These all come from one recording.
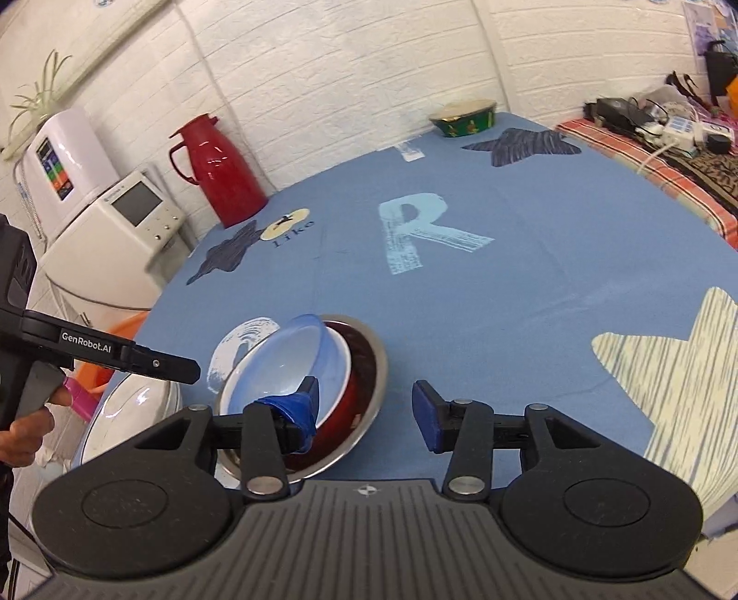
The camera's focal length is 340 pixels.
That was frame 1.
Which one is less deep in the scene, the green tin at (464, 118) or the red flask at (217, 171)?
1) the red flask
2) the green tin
2)
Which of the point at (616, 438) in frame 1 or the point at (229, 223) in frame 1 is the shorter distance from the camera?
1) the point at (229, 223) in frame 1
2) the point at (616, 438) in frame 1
2)
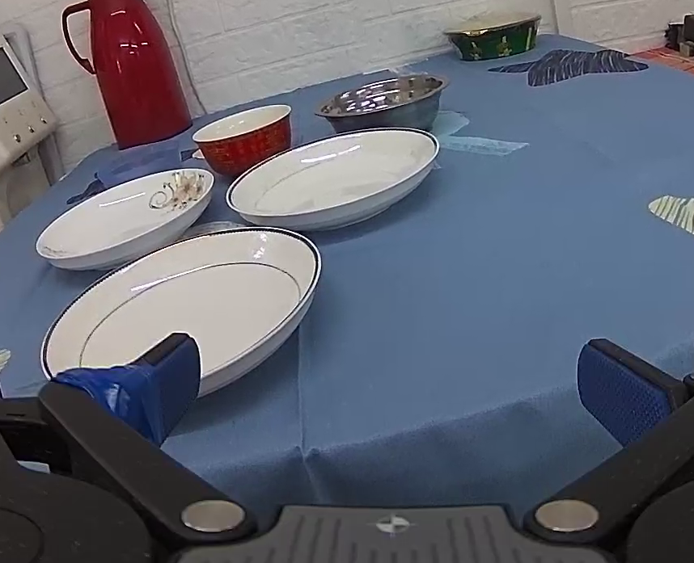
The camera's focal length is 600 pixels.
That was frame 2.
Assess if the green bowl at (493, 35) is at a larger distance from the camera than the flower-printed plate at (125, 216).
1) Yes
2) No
1)
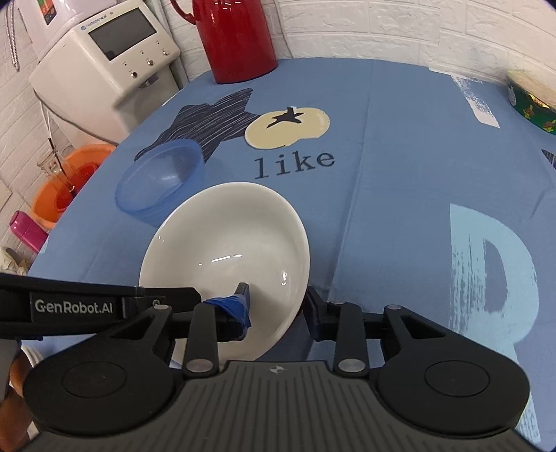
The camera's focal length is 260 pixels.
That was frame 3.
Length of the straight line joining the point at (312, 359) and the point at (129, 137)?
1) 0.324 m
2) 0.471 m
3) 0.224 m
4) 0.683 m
2)
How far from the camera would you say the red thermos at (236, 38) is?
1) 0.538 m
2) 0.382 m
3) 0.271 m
2)
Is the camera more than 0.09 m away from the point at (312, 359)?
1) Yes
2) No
1)
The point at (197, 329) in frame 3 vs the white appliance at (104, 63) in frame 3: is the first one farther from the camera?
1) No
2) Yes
1)
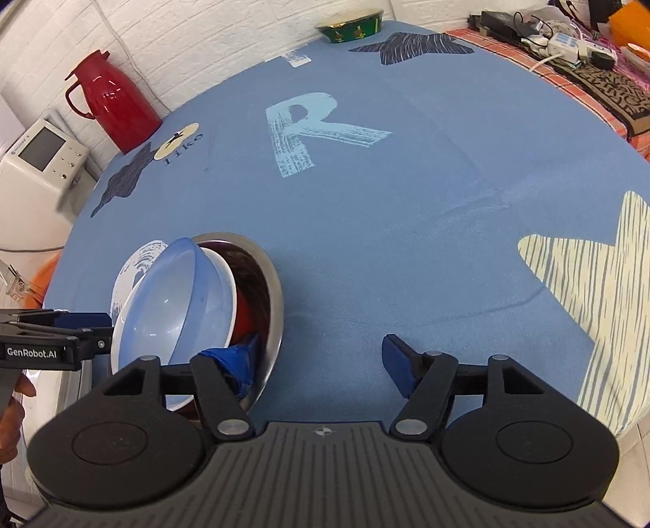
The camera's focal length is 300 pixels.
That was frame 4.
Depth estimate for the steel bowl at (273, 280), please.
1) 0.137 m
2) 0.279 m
1)
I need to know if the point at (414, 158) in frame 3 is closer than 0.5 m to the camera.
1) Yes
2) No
1)
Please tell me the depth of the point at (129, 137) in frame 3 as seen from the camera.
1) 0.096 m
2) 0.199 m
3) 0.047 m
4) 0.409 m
4)
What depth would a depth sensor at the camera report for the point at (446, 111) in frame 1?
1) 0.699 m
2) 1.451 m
1)
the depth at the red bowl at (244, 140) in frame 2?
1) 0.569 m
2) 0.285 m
1)
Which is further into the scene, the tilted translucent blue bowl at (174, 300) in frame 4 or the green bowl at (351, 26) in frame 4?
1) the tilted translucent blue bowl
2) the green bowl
2)
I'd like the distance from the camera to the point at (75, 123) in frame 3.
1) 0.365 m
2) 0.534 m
2)
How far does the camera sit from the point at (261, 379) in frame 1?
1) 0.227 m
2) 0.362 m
1)
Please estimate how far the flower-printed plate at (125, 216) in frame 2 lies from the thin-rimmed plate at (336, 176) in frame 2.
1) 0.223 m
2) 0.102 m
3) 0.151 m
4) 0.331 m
1)
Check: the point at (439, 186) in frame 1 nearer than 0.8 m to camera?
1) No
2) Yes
2)
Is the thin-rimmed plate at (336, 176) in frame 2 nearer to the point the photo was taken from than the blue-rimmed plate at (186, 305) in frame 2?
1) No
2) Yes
1)
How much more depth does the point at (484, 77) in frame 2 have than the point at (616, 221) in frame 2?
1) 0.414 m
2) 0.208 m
1)
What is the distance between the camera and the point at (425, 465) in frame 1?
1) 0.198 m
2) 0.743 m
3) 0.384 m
1)
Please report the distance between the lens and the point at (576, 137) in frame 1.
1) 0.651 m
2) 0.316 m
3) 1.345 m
1)
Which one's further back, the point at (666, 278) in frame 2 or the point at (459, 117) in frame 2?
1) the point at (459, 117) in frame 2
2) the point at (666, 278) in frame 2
1)
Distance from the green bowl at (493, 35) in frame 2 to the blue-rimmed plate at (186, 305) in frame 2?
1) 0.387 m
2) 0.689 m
2)
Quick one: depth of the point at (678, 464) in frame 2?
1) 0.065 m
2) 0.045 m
1)
